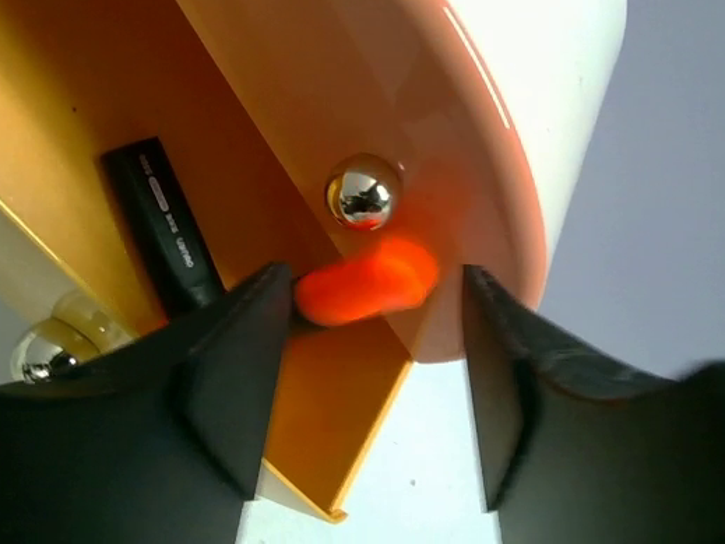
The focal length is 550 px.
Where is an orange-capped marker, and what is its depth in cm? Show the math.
Location: (393, 277)
Edge pixels: (360, 254), (375, 316)
Apparent span = √((375 − 360)² + (316 − 254)²) = 64 px
Actual span ≈ 2.2 cm
Distance from the camera = focal length × actual span / apparent span = 550 × 2.2 / 64 = 18.9 cm
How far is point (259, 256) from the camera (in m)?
0.258
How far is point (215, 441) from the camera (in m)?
0.090
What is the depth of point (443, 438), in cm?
58.4
